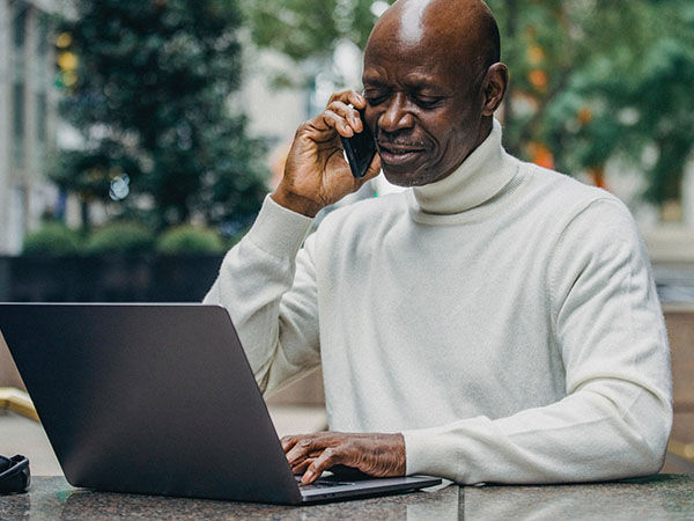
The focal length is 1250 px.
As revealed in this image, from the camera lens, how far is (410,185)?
8.57 ft

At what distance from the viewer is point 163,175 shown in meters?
12.4

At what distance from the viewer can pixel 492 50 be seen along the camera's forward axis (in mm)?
2563

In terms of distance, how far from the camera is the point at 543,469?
2113mm

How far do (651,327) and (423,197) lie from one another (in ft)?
2.10

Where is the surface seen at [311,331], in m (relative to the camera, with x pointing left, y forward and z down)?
(0.08, 2.96, 0.17)

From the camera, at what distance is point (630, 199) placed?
26.7 meters

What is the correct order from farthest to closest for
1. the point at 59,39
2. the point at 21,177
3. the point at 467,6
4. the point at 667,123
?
the point at 21,177 → the point at 667,123 → the point at 59,39 → the point at 467,6

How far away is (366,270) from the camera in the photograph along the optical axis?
2773 millimetres

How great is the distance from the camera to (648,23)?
1436 cm

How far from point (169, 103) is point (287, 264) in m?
10.2

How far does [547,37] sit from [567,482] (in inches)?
484

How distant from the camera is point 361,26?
13.7 m

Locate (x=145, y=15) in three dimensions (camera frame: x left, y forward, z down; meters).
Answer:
(2.01, 12.52, -2.44)

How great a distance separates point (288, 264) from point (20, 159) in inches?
1609

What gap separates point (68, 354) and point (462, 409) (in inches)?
33.8

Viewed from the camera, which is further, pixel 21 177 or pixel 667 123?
pixel 21 177

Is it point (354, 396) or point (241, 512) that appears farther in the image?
point (354, 396)

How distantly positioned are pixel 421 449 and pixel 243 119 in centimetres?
1087

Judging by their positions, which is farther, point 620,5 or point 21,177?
point 21,177

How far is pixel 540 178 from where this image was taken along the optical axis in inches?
105

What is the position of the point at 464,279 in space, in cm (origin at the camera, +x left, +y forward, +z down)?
(-24, 260, 4)

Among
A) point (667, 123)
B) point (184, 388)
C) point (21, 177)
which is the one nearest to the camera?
point (184, 388)
